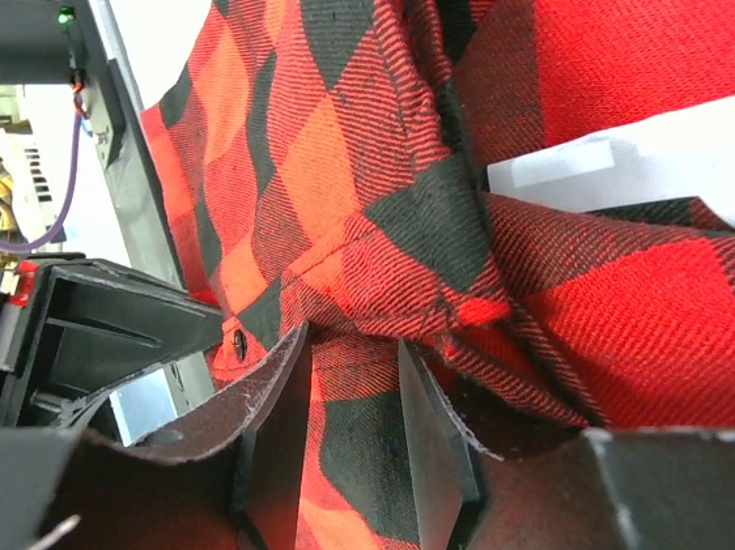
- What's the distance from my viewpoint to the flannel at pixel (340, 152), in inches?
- 4.6 in
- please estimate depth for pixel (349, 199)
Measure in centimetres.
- 11.8 cm
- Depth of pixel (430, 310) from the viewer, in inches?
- 3.9 in
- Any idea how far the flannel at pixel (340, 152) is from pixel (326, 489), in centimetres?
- 11.2 cm
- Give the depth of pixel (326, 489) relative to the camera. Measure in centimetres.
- 16.9 cm
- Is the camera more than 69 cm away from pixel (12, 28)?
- no
